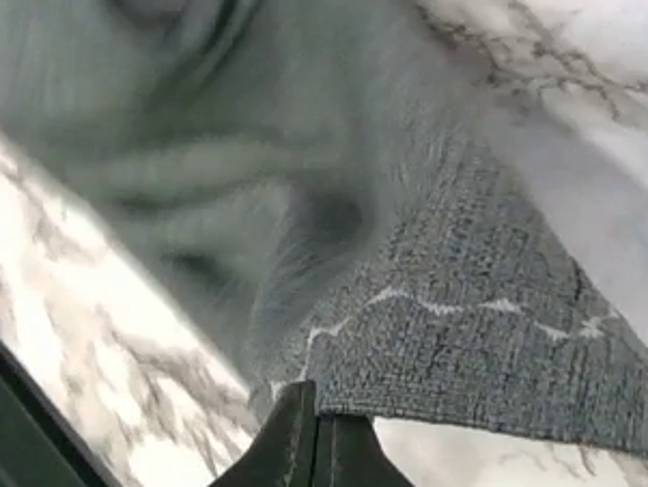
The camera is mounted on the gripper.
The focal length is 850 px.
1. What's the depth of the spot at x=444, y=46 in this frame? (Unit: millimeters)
272 millimeters
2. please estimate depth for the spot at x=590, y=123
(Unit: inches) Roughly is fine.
10 inches
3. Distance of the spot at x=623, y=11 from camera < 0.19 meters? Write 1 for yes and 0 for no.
0
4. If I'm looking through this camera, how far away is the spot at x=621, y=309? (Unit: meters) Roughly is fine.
0.25 meters
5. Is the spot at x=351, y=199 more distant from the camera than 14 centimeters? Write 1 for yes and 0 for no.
1
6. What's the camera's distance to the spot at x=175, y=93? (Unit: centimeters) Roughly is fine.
32 centimeters
